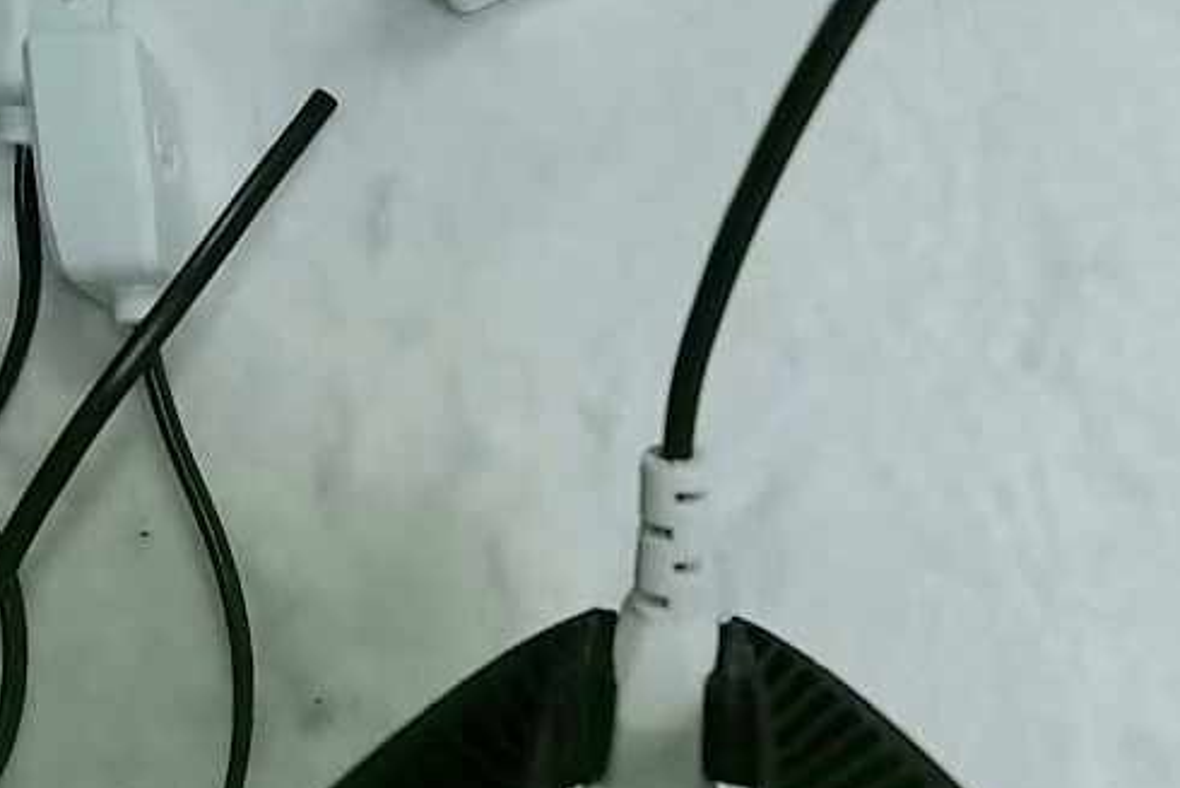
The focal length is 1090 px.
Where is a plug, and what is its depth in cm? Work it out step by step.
Position in the image: (102, 102)
Opposite edges: (93, 29), (132, 322)
Span in the image = sqrt((132 - 93)^2 + (322 - 29)^2) = 296 px
True span: about 5.6 cm
Distance = focal length * true span / span in the image = 1090 * 5.6 / 296 = 20.6 cm
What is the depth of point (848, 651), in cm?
20.9
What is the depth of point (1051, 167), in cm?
22.6
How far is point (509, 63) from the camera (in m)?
0.238
